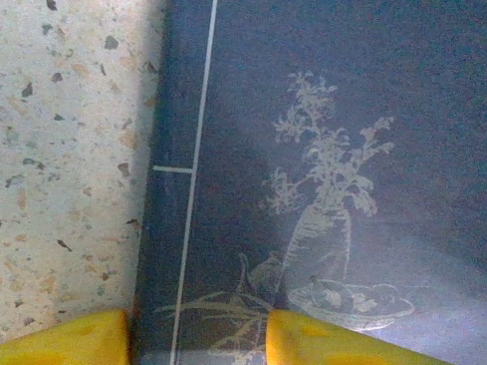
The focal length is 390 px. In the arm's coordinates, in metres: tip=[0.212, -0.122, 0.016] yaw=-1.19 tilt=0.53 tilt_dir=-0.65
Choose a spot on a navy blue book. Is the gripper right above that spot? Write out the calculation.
Navy blue book: pixel (328, 179)
Where the gripper would land: (195, 330)
Error right in the image ≈ 0.028 m
Error up in the image ≈ 0.036 m
Image right, in the arm's axes = (cos(yaw), sin(yaw)) = (cos(-1.19), sin(-1.19)) = (0.372, -0.928)
Image up, in the arm's axes = (-sin(yaw), cos(yaw)) = (0.928, 0.372)
Move = error right × image right + error up × image up = 0.028 × (0.372, -0.928) + 0.036 × (0.928, 0.372) = (0.044, -0.013) m
Target = tip + move = (0.212, -0.122) + (0.044, -0.013) = (0.256, -0.135) m
Length of the move = √(0.044² + (-0.013)²) = 0.046 m
Lined up (within 0.02 m)? 0.046 ≥ 0.02, so no
